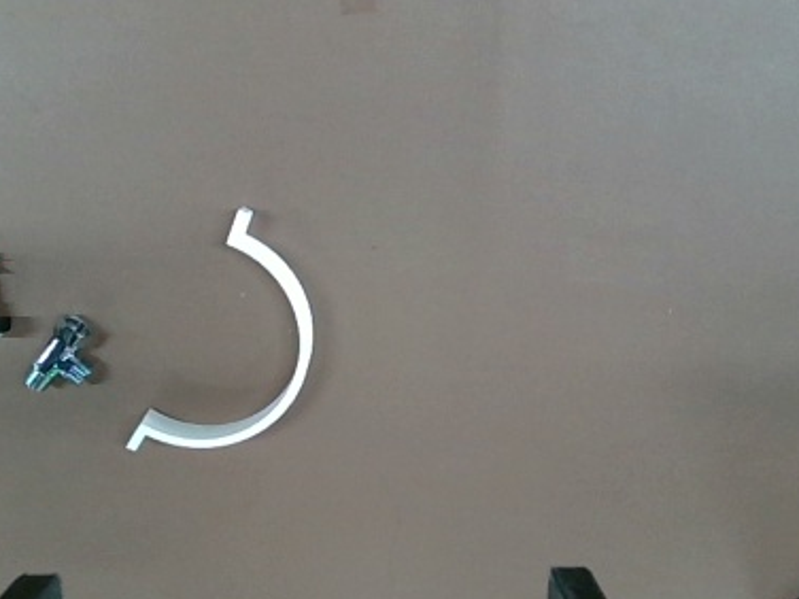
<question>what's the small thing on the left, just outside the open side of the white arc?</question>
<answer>It's a shiny metal fitting with a branch off its side, like a tee connector.</answer>
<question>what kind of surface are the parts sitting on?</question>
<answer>They're on a flat, brownish-grey surface.</answer>
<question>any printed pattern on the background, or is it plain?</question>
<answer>plain, no printed pattern</answer>
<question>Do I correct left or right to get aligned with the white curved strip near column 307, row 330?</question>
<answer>left</answer>
